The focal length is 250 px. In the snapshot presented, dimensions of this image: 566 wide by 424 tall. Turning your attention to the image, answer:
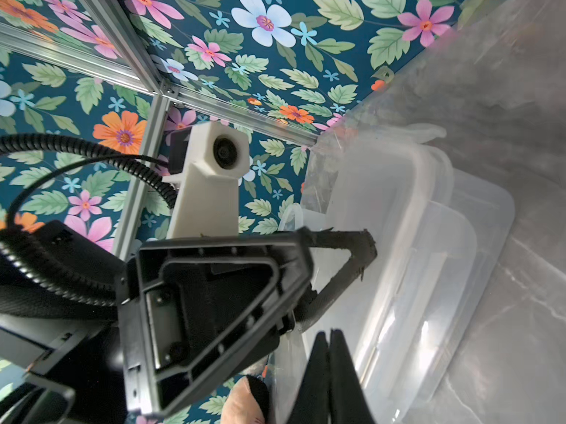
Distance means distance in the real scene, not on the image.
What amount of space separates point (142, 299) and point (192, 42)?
1.491 ft

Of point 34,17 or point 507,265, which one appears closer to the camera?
point 507,265

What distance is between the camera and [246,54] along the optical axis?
422 millimetres

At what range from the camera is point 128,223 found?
0.660m

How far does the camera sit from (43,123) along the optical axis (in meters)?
0.624

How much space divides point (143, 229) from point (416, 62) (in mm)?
688

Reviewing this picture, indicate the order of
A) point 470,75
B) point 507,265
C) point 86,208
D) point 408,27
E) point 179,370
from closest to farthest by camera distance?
1. point 179,370
2. point 507,265
3. point 470,75
4. point 408,27
5. point 86,208

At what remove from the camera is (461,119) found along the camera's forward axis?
7.31 inches

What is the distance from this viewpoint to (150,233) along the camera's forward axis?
69.5cm

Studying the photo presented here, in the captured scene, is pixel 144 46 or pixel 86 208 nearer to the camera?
pixel 144 46

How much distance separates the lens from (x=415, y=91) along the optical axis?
0.822ft

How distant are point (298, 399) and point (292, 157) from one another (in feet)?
2.270

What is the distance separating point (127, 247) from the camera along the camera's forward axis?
0.663 metres

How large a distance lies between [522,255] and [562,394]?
0.207 feet

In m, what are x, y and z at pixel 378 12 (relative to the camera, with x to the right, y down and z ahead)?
(0.108, -0.210, 0.258)

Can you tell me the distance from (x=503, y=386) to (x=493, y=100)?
0.177 meters

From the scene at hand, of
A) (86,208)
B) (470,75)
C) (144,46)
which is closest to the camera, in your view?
(470,75)

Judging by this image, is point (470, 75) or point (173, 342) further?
point (470, 75)

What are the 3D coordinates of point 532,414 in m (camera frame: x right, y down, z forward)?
(0.126, 0.096, 0.110)

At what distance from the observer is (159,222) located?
27.44 inches

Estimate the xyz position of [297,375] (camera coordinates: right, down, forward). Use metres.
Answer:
(0.028, 0.258, 0.431)

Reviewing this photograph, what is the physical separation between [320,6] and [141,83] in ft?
1.662

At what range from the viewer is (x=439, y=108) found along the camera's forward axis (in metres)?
0.211
